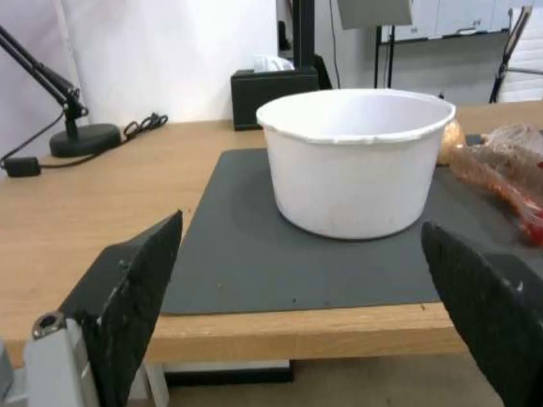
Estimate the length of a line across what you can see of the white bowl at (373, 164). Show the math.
Physical span: about 17.4 cm
Edge pixels: (270, 164), (434, 164)
Apparent span = 434 - 270 = 164 px
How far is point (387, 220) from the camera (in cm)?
32.9
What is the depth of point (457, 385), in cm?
124.9
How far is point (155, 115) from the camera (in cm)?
81.7
